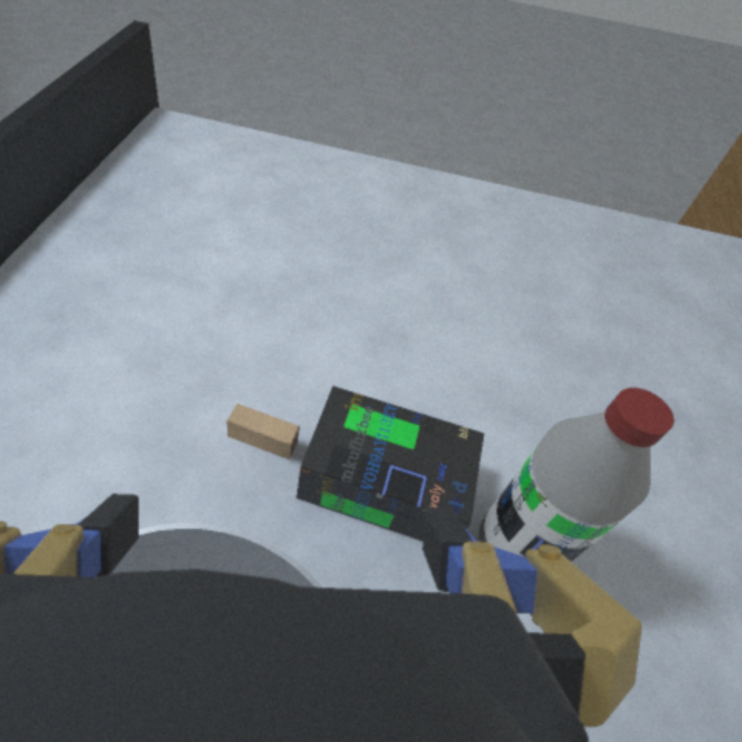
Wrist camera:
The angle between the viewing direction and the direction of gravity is 41 degrees.
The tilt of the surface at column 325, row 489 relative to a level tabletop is 90 degrees.
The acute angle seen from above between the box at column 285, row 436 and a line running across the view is 17 degrees.
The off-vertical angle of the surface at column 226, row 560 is 29 degrees.
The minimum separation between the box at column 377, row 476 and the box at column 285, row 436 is 15 mm.
